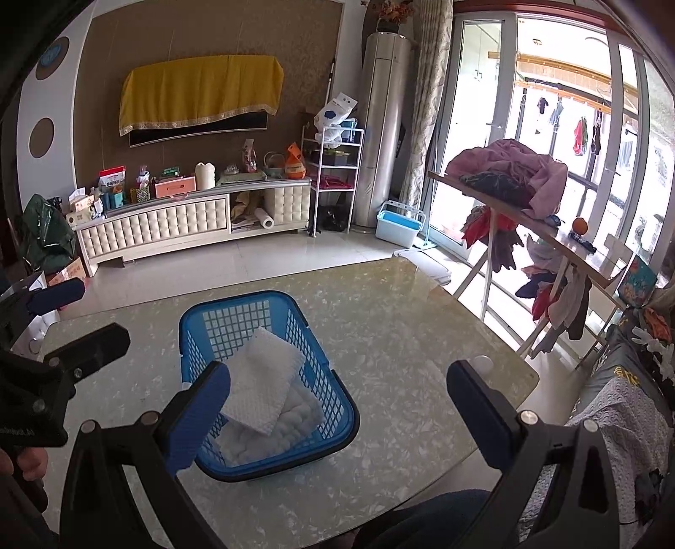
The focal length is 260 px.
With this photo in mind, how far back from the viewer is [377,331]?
53.7 centimetres

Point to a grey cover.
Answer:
[625, 406]

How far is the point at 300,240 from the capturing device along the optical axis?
1.822 meters

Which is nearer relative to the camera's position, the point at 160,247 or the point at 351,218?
the point at 160,247

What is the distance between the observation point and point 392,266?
788 mm

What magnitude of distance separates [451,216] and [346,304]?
1719 millimetres

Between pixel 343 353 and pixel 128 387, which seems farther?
pixel 343 353

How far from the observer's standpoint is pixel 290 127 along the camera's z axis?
1.641m

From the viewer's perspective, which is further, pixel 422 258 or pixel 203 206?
pixel 422 258

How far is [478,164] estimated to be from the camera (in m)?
0.693

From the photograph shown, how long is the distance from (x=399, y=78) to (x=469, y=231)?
1.461 metres

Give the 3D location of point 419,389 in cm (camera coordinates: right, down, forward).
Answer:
(14.3, 18.2, 42.3)

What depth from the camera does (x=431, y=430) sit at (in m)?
0.354

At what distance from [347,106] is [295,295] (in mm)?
1471

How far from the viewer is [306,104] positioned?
158.6 cm

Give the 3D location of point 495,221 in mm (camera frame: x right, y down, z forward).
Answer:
(528, -225, 745)

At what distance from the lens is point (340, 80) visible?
1.550 meters

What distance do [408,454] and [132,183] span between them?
1848mm
